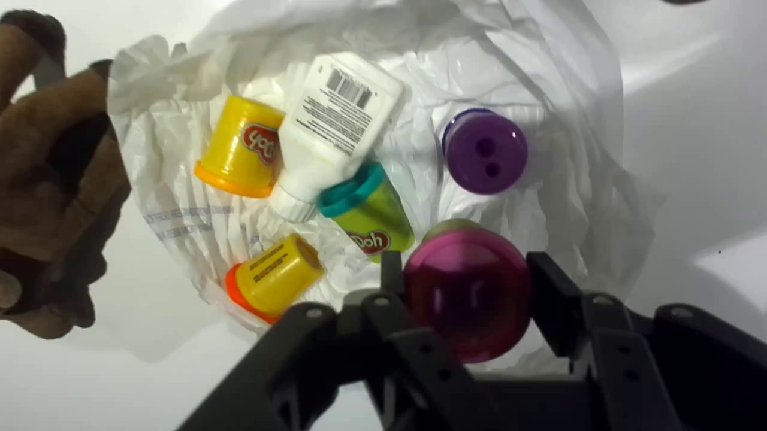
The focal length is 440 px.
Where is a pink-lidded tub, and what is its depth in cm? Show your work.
Location: (464, 293)
Edge pixels: (421, 242), (522, 337)
Size in the image = √((522 - 421)² + (337 - 242)²) = 139 px
Physical size ≈ 5.2 cm
Depth = focal length · physical size / size in the image = 440 · 5.2 / 139 = 16.5 cm
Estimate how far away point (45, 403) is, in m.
0.430
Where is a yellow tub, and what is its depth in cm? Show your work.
Location: (239, 146)
Edge pixels: (228, 193), (260, 102)
Size in the image = √((260 - 228)² + (193 - 102)²) = 96 px
Physical size ≈ 6.0 cm
Depth = focal length · physical size / size in the image = 440 · 6.0 / 96 = 27.5 cm
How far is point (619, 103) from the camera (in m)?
0.287
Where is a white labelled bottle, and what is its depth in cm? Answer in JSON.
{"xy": [335, 113], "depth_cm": 26.7}
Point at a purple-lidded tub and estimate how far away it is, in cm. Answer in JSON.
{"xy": [486, 155], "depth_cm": 24.8}
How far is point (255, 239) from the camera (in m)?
0.326
